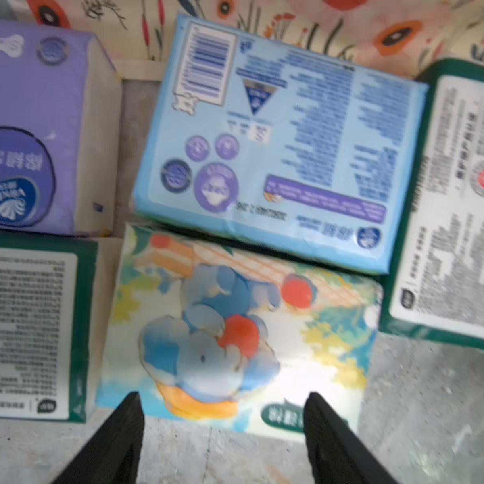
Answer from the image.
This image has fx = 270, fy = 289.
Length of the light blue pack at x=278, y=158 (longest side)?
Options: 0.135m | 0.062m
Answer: 0.135m
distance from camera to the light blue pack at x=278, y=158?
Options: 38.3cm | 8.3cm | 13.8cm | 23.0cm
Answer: 13.8cm
